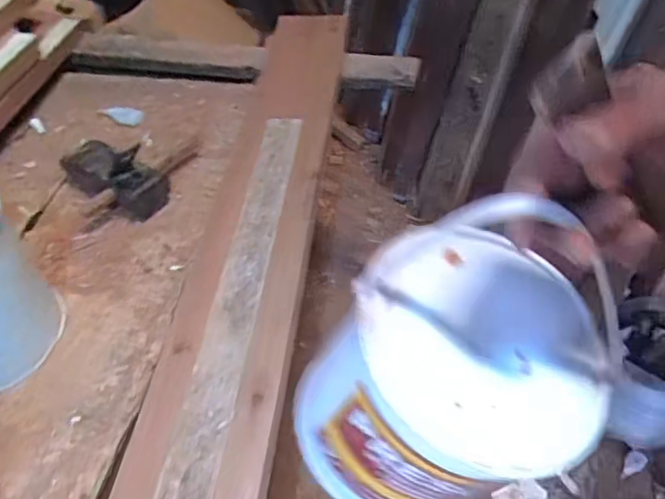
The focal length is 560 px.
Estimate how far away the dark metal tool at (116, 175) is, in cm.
86.0
